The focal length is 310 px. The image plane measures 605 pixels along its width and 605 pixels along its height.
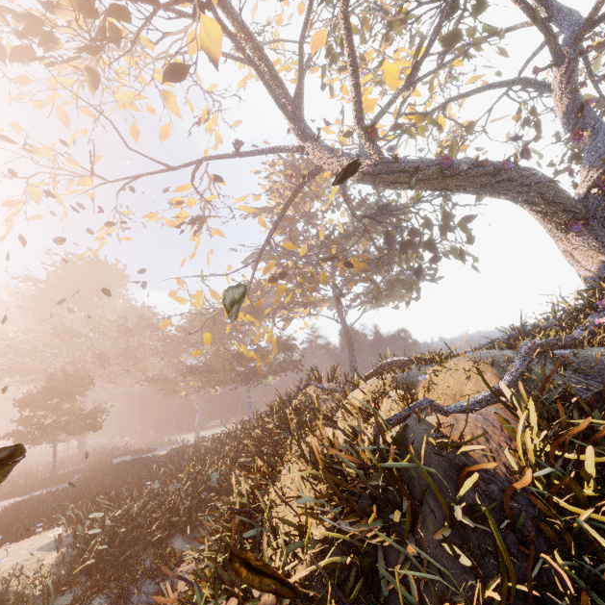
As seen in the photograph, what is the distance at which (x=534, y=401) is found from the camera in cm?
462

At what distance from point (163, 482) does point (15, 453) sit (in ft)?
66.9

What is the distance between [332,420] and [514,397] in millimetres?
4627

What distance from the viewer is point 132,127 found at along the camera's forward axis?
14.6 metres

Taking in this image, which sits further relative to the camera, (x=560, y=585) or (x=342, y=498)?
(x=342, y=498)

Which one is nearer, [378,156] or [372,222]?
[378,156]

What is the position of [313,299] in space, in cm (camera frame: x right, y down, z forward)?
(113, -31, 3268)

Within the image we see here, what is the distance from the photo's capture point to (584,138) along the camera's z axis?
36.7ft

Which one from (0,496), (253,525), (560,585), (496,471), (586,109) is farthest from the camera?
(0,496)

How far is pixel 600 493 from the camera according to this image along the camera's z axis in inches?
133

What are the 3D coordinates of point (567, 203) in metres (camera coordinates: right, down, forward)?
(8.64, -3.24, 10.02)

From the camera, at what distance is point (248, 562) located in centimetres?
152

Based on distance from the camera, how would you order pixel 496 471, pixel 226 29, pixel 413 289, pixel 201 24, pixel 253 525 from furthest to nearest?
pixel 413 289
pixel 226 29
pixel 201 24
pixel 253 525
pixel 496 471

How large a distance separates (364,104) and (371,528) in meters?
15.7

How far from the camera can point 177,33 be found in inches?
420

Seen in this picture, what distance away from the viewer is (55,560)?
1065 centimetres

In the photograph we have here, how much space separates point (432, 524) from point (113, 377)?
172 ft

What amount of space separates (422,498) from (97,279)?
165 feet

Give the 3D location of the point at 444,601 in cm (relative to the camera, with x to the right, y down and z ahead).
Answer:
(136, 285, 292)

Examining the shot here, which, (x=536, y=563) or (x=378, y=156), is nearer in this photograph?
(x=536, y=563)

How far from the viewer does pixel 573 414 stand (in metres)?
4.59

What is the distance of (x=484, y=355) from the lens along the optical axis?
24.0ft

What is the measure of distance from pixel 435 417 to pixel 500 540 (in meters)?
2.37
